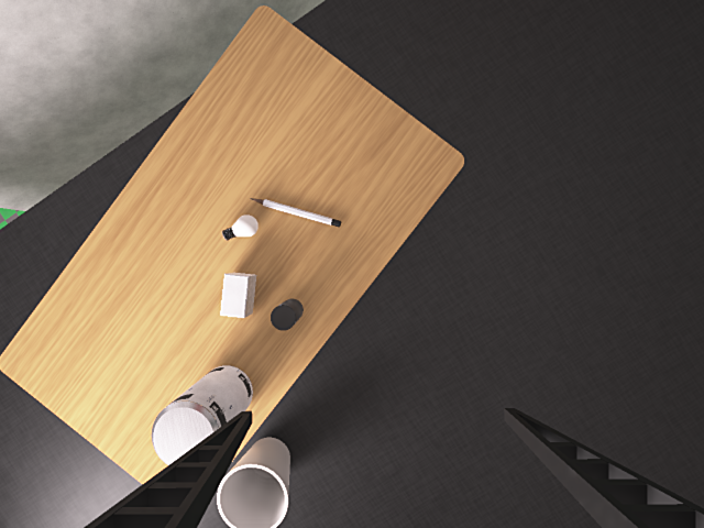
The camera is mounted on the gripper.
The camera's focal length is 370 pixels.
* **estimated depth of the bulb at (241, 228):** 17 inches
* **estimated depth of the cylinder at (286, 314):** 16 inches
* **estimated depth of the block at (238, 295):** 17 inches
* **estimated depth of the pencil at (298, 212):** 18 inches
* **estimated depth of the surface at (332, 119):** 18 inches
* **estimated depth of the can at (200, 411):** 13 inches
